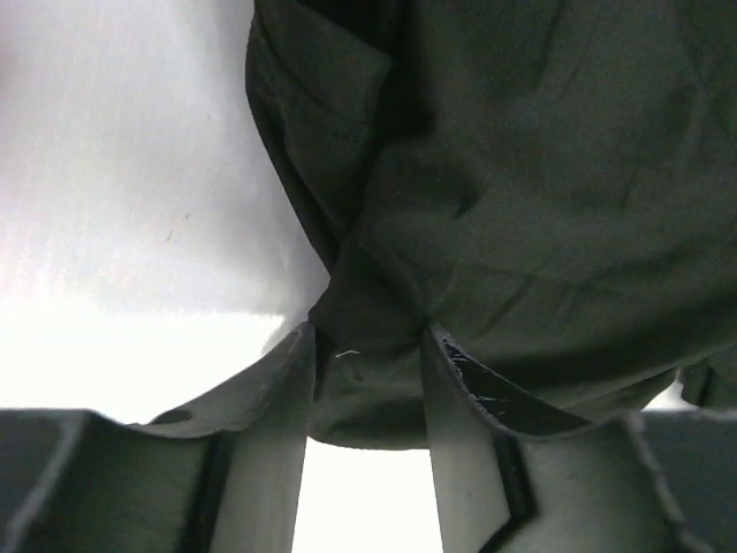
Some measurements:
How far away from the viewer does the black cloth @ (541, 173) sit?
Approximately 5.3 in.
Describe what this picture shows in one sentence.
Two gripper fingers are at the edge of a dark, wrinkled cloth lying on a pale surface.
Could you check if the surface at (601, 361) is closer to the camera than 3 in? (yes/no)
no
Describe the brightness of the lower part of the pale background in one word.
Overexposed
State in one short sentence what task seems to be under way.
The gripper seems to be grasping or handling a piece of fabric.
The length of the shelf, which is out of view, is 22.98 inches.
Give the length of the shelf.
22.98 inches
